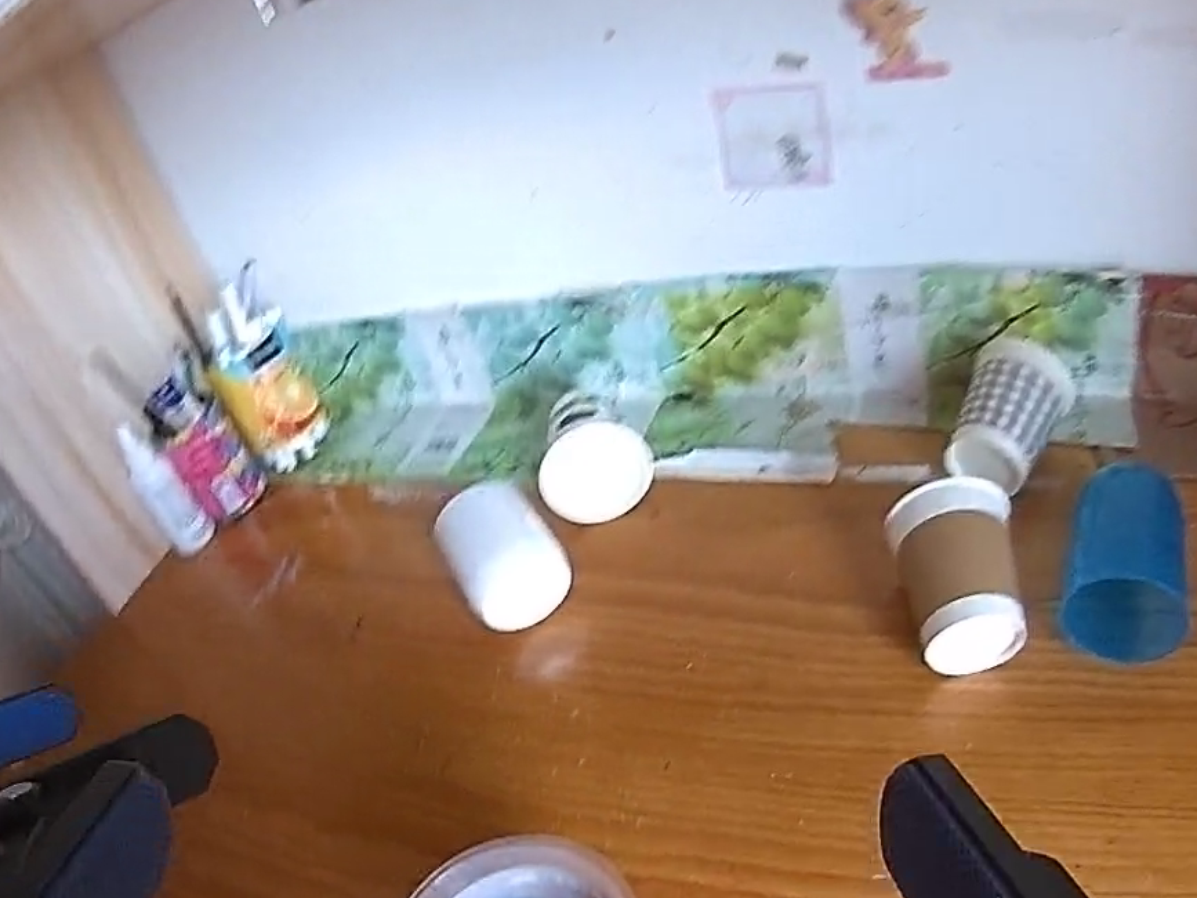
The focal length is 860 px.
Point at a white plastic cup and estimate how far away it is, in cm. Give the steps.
Location: (504, 556)
Opposite edges: (457, 582), (547, 528)
Span in the image = √((547 − 457)² + (582 − 528)²) = 105 px
Real span ≈ 6.5 cm
Distance from the camera = focal length × real span ÷ span in the image = 860 × 6.5 ÷ 105 = 53.2 cm
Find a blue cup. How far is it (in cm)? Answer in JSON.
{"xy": [1125, 605], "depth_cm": 38.2}
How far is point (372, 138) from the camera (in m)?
0.614
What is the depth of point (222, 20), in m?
0.575
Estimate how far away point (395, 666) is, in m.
0.545
